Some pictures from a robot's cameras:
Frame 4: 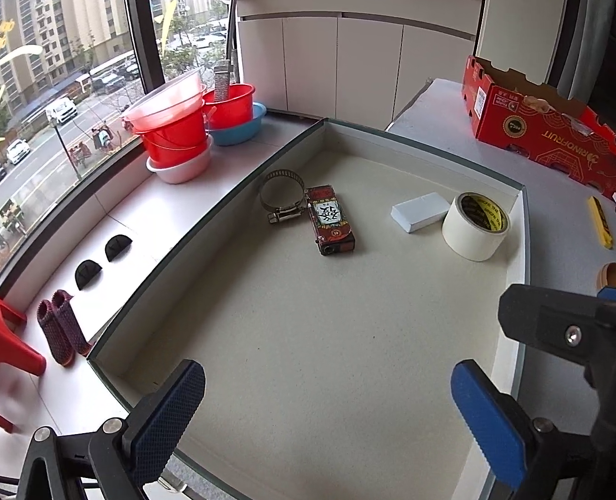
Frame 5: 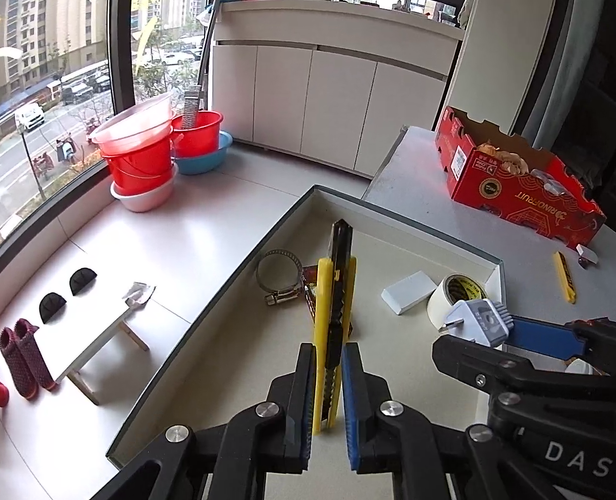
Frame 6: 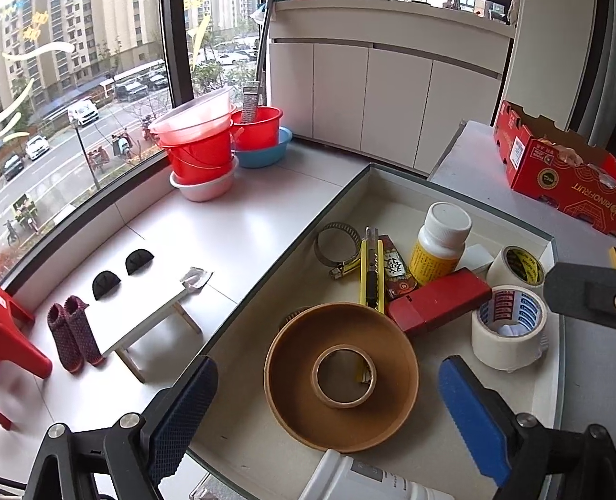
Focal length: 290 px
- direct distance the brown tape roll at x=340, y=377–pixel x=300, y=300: 2.4 inches
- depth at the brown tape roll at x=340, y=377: 6.4 inches
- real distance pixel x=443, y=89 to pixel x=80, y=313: 59.9 inches
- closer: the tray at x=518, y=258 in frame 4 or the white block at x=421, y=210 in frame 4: The tray
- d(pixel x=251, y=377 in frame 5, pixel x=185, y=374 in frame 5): 1.7 inches
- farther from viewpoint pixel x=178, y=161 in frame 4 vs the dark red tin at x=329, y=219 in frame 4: Pixel x=178, y=161 in frame 4
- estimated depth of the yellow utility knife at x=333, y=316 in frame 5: 4.4 inches
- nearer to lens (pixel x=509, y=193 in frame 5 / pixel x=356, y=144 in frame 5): Pixel x=509, y=193 in frame 5
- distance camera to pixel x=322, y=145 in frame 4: 11.2 inches
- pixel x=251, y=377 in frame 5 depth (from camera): 6.9 inches
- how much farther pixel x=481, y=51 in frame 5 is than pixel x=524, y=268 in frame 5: 15.0 inches
